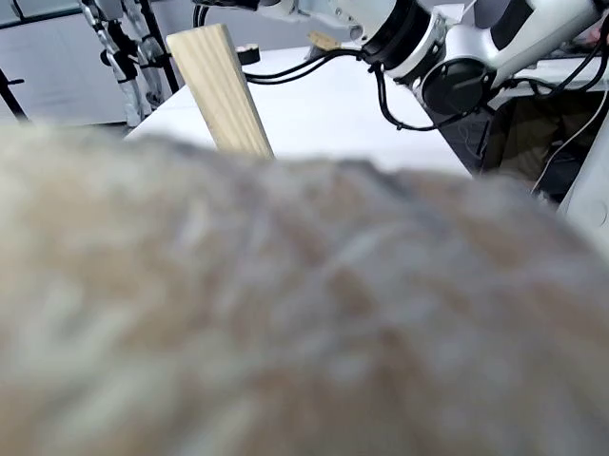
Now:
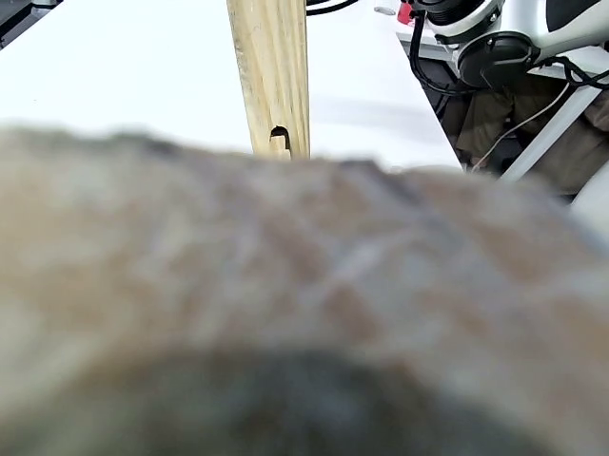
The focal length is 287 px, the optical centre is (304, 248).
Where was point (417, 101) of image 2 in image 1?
[432, 140]
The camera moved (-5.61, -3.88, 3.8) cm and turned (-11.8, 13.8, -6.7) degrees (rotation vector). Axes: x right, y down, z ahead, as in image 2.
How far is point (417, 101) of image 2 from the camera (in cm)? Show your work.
Same point in image 1: (432, 140)
Lens distortion: small
Without the rotation = (432, 140) rotated by (11.8, -13.8, 6.7) degrees = (379, 91)
Disparity in x = 379 - 417 = -38 px
Pixels from centre = 379 - 304 = 75 px
Depth = (focal length * move right - pixels from centre * move ahead) / disparity = (287 * (-5.61) - 75 * 3.8) / (-38) = (-1610.07 - 285) / (-38) = -1895.07 / (-38) = 49.9 cm
